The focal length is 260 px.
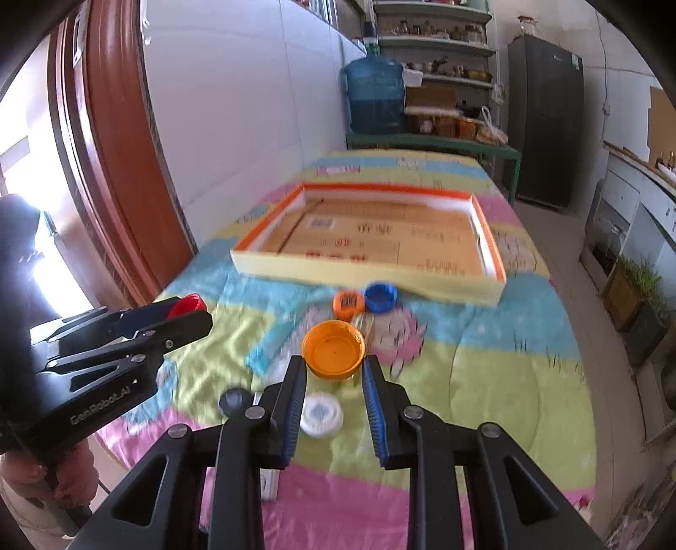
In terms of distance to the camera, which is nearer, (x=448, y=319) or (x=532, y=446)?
(x=532, y=446)

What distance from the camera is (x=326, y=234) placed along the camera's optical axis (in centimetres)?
34.2

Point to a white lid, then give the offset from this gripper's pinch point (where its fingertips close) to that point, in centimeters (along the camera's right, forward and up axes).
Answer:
(321, 413), offset (-1.1, 3.3, -4.3)

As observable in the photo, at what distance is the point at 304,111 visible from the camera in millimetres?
614

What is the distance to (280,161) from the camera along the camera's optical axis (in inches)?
21.69

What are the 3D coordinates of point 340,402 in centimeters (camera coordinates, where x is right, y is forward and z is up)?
(0.4, 17.8, -7.8)

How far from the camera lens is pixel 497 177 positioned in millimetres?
1904

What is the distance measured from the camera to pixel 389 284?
245 mm

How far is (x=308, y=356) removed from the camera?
125mm

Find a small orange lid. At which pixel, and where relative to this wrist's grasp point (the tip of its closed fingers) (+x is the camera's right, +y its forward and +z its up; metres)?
(348,303), offset (0.011, 0.107, 0.029)

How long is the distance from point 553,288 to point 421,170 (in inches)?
17.88

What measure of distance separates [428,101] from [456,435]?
1.332m

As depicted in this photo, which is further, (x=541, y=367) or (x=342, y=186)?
(x=342, y=186)

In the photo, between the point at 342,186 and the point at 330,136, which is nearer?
the point at 342,186

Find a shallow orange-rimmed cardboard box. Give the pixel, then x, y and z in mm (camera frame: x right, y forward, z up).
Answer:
(372, 237), at (47, 326, 75)

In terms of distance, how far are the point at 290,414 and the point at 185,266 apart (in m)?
0.349

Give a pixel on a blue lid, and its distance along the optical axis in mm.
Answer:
(380,297), 246 mm

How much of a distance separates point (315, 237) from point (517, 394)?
295 millimetres

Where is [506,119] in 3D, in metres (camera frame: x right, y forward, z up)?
(1.423, 1.423, 1.467)

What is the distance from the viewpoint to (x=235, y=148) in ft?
1.308

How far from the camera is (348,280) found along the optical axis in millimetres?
262
